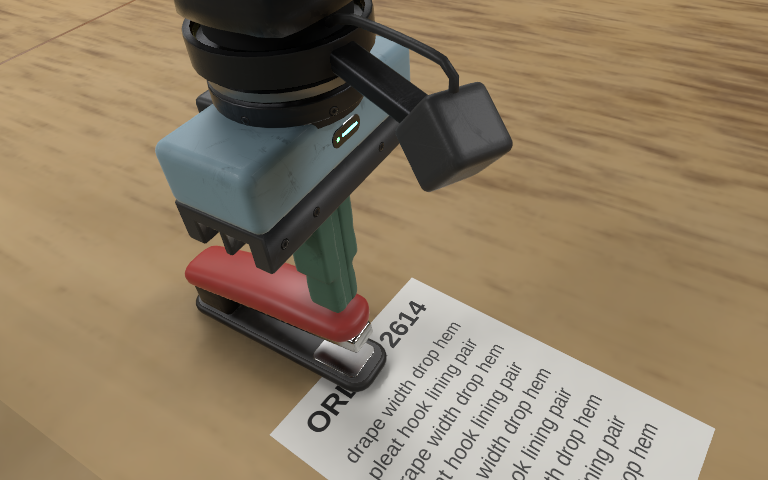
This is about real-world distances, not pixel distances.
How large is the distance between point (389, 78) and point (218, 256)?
0.237 metres

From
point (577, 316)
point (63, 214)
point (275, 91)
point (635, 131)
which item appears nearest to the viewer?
point (275, 91)

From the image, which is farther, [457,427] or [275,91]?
[457,427]

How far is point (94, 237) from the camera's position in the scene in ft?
1.547

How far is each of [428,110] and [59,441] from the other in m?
0.319

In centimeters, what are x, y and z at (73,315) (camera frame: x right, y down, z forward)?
(-22.8, 5.5, 41.2)

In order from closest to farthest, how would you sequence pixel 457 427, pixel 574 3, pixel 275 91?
pixel 275 91 < pixel 457 427 < pixel 574 3

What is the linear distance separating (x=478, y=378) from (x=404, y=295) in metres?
0.083

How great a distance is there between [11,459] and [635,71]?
648 millimetres

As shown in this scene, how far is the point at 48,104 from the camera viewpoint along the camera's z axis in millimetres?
640

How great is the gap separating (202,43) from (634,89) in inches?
20.34

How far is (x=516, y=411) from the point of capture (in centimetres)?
33.5

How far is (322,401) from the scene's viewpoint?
348mm

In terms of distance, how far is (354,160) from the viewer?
0.789ft

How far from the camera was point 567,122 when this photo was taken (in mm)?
548

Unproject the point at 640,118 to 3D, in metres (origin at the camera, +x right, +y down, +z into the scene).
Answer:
(0.249, -0.118, 0.545)

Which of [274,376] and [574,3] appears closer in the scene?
[274,376]

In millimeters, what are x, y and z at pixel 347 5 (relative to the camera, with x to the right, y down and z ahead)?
(-13, -81, 194)

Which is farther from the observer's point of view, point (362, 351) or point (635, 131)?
point (635, 131)

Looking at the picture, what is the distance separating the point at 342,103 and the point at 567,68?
49.3 cm

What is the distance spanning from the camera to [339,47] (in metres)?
0.187

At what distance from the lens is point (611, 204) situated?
46.0 centimetres

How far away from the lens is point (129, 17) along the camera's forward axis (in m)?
0.807
